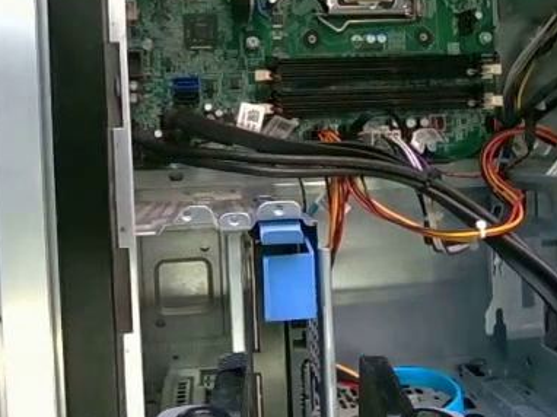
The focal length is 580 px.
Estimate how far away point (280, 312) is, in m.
0.23
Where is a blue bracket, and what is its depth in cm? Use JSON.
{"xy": [289, 252], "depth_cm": 23.1}
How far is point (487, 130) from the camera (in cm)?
38.1
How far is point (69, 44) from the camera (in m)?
0.21
